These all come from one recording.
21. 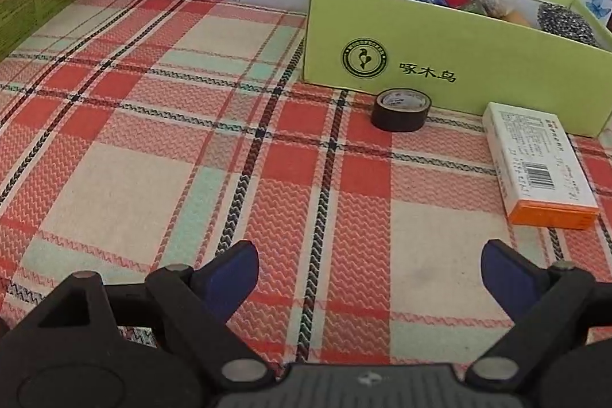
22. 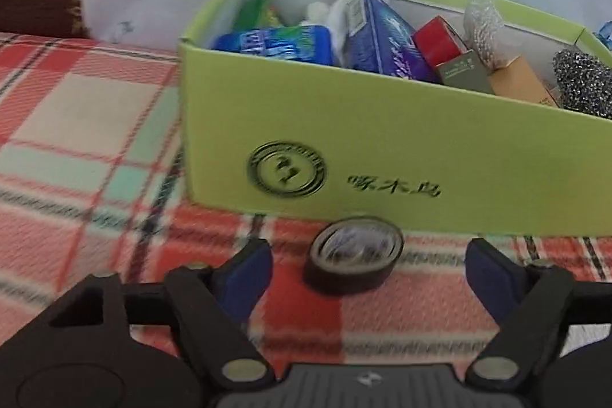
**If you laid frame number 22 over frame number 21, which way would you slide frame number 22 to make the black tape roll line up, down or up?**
up

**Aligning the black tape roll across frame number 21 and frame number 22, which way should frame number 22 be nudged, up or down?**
up

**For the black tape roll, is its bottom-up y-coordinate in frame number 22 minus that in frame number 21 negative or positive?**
negative

